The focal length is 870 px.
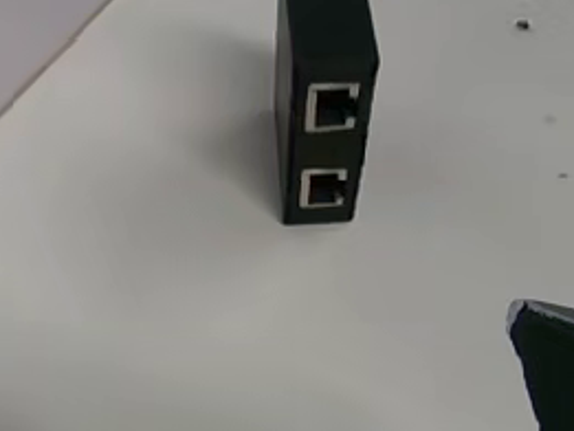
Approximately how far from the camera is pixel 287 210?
21.7 centimetres

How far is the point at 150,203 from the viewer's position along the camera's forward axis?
0.227 metres

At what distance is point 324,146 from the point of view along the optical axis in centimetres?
20.0

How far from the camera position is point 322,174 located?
207 millimetres

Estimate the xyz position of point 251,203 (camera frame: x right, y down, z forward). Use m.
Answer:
(-0.009, -0.003, 0.226)

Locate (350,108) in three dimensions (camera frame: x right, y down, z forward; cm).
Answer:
(1.3, -2.3, 19.4)

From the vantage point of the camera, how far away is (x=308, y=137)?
19.8cm

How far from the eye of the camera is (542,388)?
0.339 ft

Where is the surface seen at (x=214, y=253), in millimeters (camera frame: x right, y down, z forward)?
(-18, 10, 216)

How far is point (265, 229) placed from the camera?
8.67 inches

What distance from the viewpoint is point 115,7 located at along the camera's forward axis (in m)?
0.279

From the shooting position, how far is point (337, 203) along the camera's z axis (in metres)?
0.215
